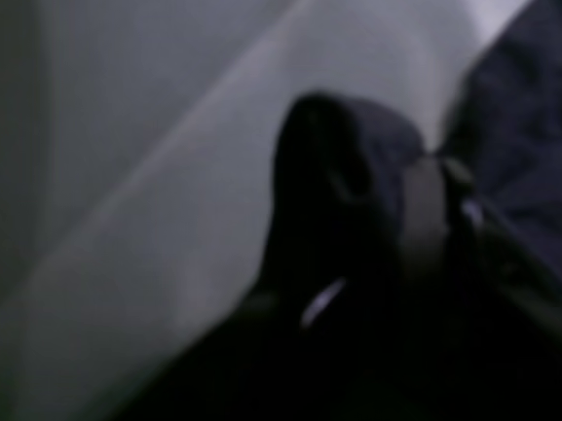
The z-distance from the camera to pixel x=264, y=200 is 221 mm.
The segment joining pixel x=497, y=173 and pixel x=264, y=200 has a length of 104 mm.
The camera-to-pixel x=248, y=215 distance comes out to 219 mm.
